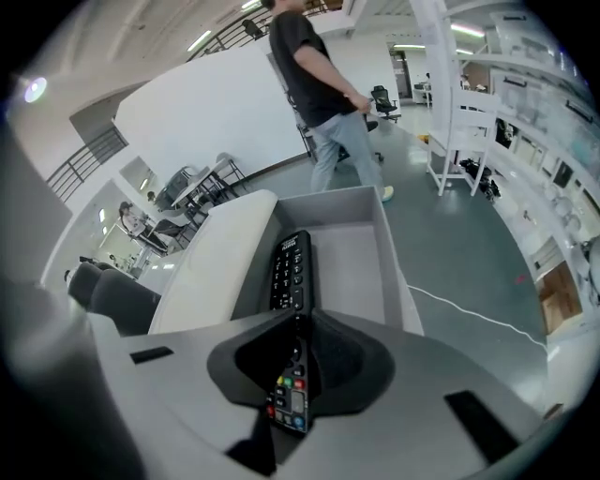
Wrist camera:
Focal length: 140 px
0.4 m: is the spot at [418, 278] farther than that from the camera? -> Yes.
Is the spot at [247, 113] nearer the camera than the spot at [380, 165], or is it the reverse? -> Looks like the spot at [380, 165].
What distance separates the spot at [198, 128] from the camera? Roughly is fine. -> Approximately 1.8 m.
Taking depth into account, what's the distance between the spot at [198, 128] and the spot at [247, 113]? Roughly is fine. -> roughly 1.0 m
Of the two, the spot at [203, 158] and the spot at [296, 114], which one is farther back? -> That would be the spot at [203, 158].
